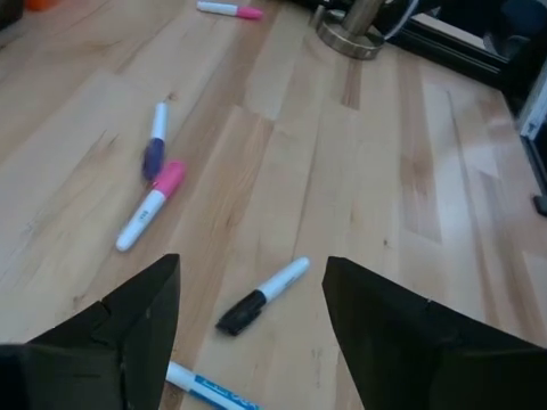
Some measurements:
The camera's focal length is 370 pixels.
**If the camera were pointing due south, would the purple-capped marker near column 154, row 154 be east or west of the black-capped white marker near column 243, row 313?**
East

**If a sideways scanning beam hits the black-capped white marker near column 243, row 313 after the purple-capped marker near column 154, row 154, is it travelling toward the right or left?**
Right

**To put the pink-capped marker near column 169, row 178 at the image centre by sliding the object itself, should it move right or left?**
Right

